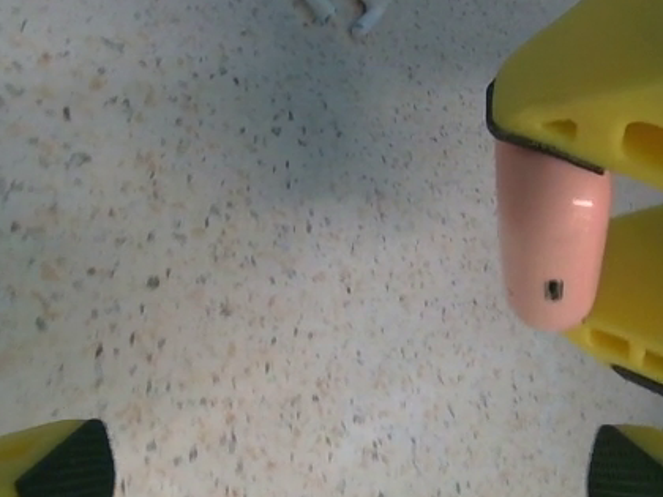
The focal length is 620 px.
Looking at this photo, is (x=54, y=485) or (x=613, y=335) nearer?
(x=54, y=485)

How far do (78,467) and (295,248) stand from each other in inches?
4.86

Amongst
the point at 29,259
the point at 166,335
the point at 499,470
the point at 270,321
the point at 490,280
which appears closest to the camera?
the point at 29,259

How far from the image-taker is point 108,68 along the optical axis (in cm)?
16.5

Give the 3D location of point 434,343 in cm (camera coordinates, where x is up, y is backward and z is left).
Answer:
(-3.8, -25.1, -4.2)

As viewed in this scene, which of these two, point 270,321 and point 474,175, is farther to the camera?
point 474,175

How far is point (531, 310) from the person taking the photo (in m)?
0.130

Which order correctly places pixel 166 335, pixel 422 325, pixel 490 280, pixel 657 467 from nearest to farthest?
pixel 657 467 < pixel 166 335 < pixel 422 325 < pixel 490 280

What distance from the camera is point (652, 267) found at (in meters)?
0.149

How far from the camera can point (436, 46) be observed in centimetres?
29.6

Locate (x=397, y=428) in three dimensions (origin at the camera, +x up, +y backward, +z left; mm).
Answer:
(-65, -225, -24)

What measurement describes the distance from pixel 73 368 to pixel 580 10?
0.131m

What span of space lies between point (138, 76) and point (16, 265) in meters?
0.064

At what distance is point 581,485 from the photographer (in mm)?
323

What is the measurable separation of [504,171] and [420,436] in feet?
0.479

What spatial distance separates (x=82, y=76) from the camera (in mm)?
160

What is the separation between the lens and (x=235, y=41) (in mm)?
201

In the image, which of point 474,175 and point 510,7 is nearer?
point 474,175

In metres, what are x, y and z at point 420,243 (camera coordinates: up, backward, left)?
(0.002, -0.257, -0.037)

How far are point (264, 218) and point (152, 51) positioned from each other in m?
0.060

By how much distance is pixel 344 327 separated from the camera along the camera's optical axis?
0.705ft

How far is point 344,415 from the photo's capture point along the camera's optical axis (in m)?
0.207

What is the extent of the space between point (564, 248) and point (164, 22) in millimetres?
133
